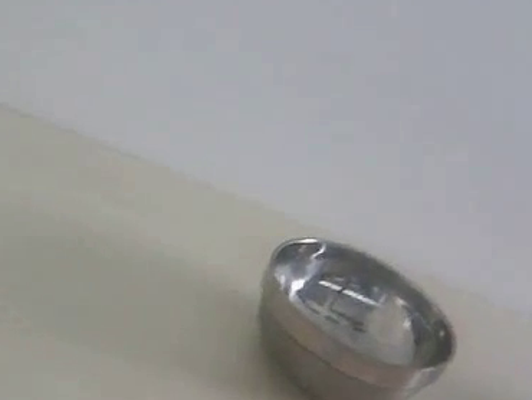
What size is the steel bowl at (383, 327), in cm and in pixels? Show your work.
Physical span ≈ 12.9 cm
Edges: (269, 261), (420, 389)
Span in the image = √((420 − 269)² + (389 − 261)²) = 198 px
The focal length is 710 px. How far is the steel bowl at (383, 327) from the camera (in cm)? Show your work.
Depth = focal length × physical span / span in the image = 710 × 12.9 / 198 = 46.3 cm
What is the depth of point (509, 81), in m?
0.61
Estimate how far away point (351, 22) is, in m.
0.59
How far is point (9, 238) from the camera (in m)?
0.48
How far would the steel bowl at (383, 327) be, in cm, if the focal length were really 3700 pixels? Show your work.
Depth = focal length × physical span / span in the image = 3700 × 12.9 / 198 = 241.1 cm
